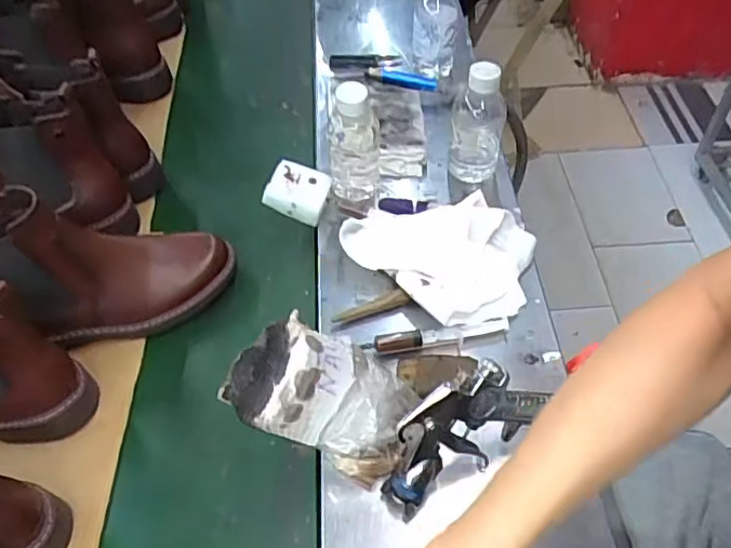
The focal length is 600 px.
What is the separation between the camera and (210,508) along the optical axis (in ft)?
1.680

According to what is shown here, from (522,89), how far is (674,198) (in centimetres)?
68.7

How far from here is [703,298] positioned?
30.7cm

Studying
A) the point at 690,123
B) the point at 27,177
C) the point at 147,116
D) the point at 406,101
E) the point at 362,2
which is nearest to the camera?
the point at 27,177

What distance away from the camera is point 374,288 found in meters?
0.622

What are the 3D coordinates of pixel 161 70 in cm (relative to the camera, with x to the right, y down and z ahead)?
(-28.3, -28.1, 88.9)

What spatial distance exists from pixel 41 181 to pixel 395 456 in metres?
0.468

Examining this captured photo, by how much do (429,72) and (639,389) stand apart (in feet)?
2.086

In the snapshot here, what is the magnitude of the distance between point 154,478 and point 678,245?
65.90 inches

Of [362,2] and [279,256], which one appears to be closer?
[279,256]

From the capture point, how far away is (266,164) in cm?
83.1

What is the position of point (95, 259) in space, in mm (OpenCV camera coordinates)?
(-254, -12, 591)

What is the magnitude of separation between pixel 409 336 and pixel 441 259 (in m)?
0.094

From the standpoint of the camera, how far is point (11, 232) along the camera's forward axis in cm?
52.7

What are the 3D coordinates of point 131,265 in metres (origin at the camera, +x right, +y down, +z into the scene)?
(-0.230, -0.007, 0.615)

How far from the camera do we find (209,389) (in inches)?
23.17

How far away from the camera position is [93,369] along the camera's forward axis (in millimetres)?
602

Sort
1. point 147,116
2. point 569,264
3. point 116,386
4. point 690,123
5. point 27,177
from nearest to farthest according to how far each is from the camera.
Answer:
1. point 116,386
2. point 27,177
3. point 147,116
4. point 569,264
5. point 690,123

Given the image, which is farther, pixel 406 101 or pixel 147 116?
pixel 147 116

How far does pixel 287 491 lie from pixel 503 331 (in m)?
0.249

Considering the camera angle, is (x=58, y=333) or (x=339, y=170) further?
(x=339, y=170)

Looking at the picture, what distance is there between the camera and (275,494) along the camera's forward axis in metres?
0.514

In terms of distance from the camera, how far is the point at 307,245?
2.202 feet
